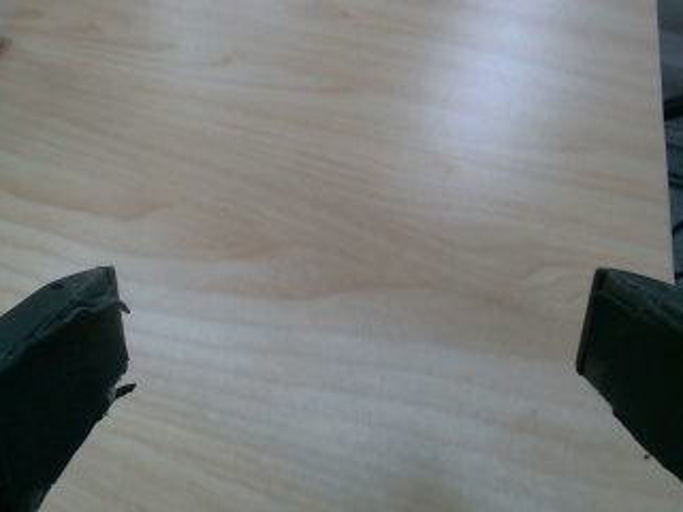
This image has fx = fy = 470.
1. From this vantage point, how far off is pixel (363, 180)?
It's about 198 mm away.
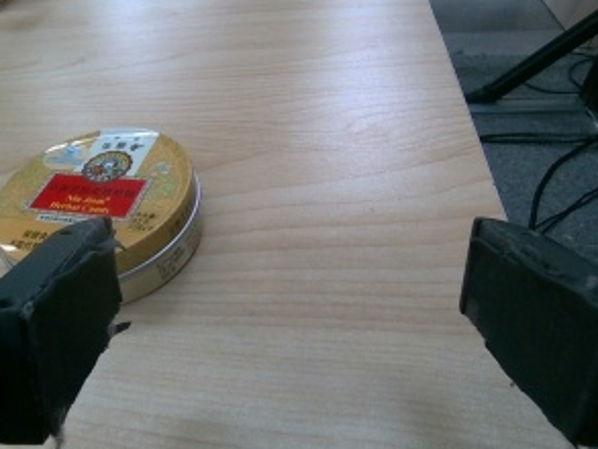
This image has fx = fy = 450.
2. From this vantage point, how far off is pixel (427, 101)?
It's about 211 mm away.
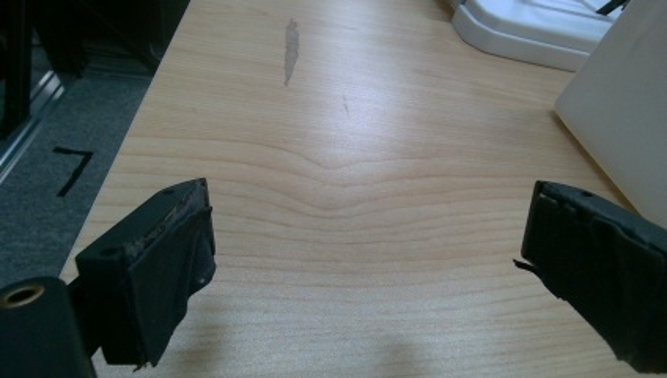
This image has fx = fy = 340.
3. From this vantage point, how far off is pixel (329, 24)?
It's about 307 mm away.
